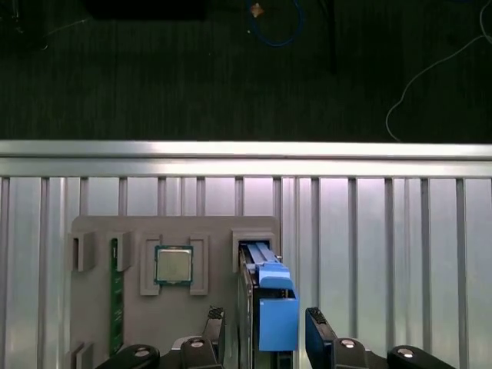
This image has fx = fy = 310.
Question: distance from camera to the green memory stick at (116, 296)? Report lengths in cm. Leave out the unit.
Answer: 27.9

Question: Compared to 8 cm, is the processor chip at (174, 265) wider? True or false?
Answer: False.

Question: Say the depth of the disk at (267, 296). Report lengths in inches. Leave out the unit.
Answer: 6.3

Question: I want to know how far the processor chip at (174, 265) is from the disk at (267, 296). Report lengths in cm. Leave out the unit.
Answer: 15.0

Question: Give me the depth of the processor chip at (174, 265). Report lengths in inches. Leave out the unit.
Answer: 11.3

